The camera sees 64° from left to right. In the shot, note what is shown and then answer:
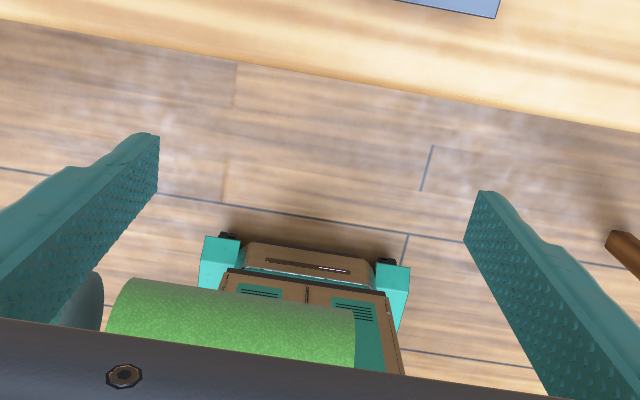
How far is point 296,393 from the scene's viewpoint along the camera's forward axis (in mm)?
72

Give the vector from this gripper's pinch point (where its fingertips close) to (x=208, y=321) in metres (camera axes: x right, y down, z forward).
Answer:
(-0.099, 0.113, 0.249)

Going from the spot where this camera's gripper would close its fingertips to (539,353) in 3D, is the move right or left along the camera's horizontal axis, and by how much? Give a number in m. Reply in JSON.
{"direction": "right", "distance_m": 0.062}

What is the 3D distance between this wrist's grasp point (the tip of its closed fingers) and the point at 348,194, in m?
1.159

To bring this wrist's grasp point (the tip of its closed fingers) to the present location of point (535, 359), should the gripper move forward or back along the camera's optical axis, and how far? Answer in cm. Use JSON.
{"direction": "back", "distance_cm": 6.5}

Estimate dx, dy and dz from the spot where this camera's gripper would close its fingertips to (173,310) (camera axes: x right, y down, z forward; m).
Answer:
(-0.131, 0.104, 0.251)

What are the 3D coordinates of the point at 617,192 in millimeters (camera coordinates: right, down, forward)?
(795, -20, 1358)

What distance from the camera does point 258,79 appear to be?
1247mm

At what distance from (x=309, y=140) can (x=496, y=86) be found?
817 mm

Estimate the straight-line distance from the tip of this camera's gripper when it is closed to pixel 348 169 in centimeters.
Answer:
113.4

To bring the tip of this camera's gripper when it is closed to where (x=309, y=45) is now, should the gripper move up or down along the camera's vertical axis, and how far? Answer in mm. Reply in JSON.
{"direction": "up", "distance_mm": 149}

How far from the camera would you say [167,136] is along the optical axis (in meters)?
1.305

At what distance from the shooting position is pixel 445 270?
57.29 inches

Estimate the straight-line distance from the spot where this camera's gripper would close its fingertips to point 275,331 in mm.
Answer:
284

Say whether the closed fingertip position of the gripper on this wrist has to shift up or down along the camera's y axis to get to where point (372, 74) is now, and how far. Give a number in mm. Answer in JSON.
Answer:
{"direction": "up", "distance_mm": 123}

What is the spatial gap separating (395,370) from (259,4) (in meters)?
0.720

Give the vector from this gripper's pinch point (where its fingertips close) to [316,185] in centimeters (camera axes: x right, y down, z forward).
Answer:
(-0.8, -3.5, 114.7)

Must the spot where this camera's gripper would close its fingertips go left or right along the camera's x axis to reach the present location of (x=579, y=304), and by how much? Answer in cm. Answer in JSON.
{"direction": "right", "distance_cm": 6.9}

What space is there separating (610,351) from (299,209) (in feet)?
4.178

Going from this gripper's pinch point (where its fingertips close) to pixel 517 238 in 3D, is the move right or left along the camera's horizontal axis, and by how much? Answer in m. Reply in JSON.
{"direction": "right", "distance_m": 0.066}
